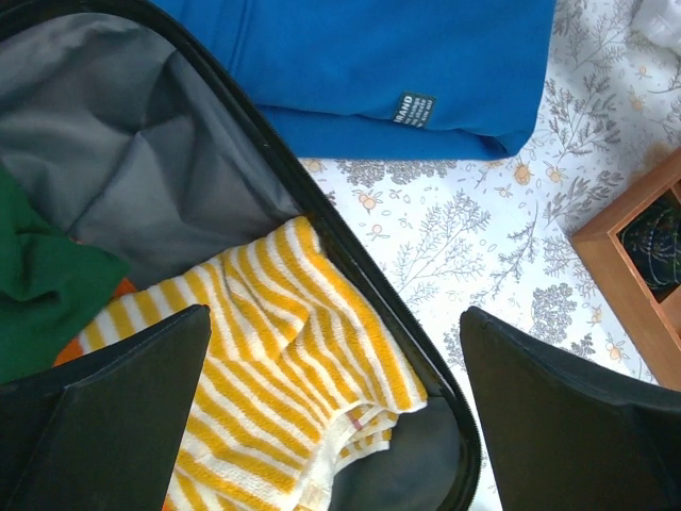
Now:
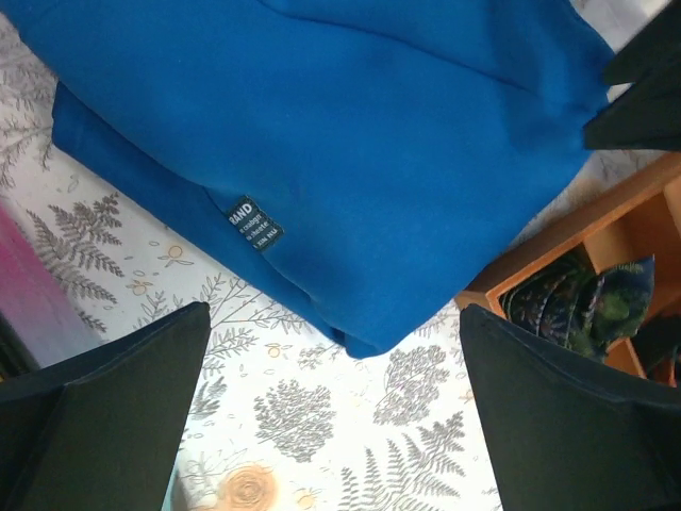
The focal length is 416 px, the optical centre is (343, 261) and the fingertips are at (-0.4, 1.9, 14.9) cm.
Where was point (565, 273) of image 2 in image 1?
[662, 212]
